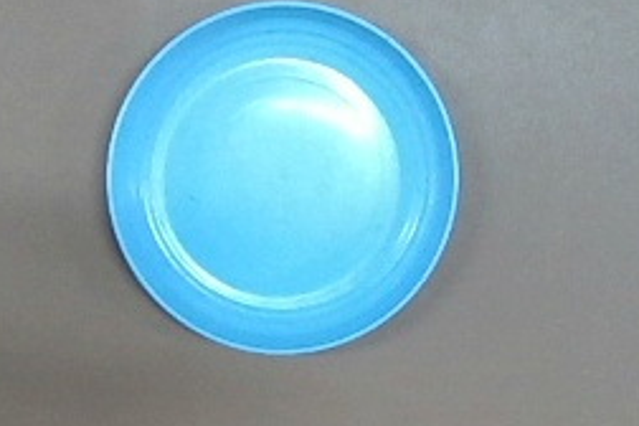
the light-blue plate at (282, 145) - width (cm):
19.9
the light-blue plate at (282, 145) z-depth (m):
0.565
